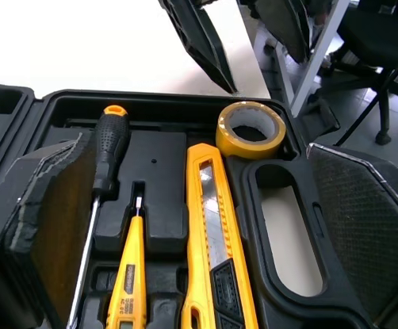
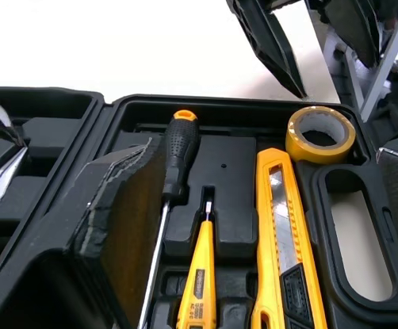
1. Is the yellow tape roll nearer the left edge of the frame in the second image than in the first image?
No
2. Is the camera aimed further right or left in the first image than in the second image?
Right
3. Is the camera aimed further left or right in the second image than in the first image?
Left
